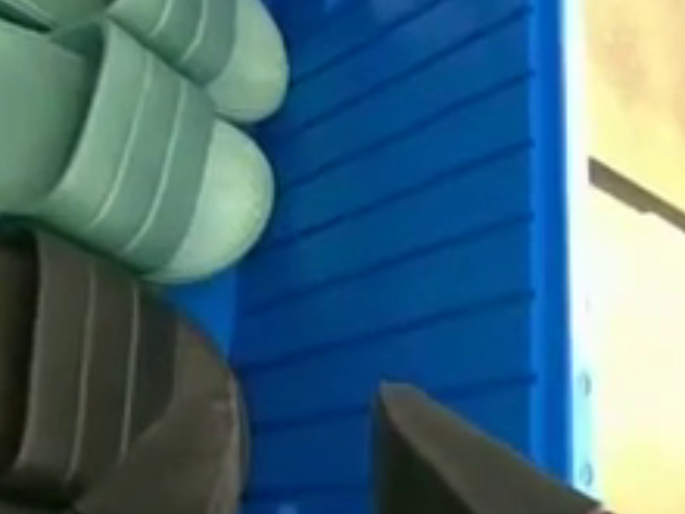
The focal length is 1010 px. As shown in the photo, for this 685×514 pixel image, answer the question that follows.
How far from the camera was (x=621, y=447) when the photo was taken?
2140mm

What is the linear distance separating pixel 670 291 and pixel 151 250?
2.162m

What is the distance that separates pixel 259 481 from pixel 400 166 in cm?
15.5

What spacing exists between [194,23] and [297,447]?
195 mm

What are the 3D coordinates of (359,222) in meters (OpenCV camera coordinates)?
(0.006, -0.016, 0.468)

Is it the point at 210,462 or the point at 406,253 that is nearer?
the point at 210,462

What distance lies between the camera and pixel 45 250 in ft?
1.260

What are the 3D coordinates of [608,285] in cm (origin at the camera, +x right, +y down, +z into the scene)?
(56.6, 6.0, 226.0)

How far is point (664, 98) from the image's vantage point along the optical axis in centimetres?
263.6

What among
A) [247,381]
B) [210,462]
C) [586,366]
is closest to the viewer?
[210,462]

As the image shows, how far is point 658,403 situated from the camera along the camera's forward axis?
226.3 centimetres

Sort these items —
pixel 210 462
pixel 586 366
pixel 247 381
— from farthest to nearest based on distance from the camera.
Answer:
pixel 247 381 → pixel 586 366 → pixel 210 462

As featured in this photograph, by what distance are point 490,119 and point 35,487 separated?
23.5 cm

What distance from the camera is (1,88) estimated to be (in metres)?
0.407

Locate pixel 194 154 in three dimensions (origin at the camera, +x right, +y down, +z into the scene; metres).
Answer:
(-0.065, -0.044, 0.434)

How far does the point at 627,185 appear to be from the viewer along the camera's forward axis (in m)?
2.422

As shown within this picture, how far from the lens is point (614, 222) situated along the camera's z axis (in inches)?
92.23

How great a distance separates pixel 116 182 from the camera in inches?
15.81

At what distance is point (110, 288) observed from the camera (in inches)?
15.73

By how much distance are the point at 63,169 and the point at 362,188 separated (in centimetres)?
13.9

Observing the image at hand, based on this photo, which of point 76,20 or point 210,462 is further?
point 76,20

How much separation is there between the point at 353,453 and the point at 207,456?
13.94 inches
